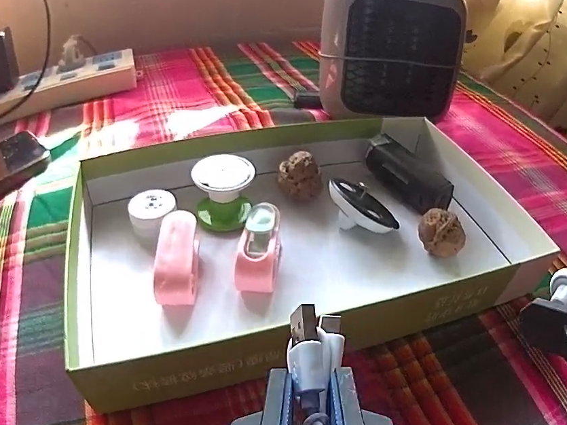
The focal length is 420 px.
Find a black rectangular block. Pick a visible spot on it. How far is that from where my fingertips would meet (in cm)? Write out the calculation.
Where the fingertips would meet: pixel (307, 383), depth ~ 13.1 cm
Black rectangular block: pixel (407, 176), depth ~ 24.8 cm
Forward = object depth - fingertip depth = 24.8 - 13.1 = 11.7 cm
Right of the fingertips ~ 6.2 cm
Down from the fingertips ~ -9.5 cm
Distance = sqrt(forward**2 + right**2 + down**2) = sqrt(11.7**2 + 6.2**2 + (-9.5)**2) = 16.3 cm
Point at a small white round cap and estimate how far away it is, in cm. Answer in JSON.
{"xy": [151, 212], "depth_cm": 20.9}
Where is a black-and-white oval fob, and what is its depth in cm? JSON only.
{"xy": [363, 214], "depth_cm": 22.0}
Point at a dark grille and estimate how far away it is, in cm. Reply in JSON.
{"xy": [392, 47], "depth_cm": 28.1}
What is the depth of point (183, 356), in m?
0.14
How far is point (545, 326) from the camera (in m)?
0.13
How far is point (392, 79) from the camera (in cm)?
29.9
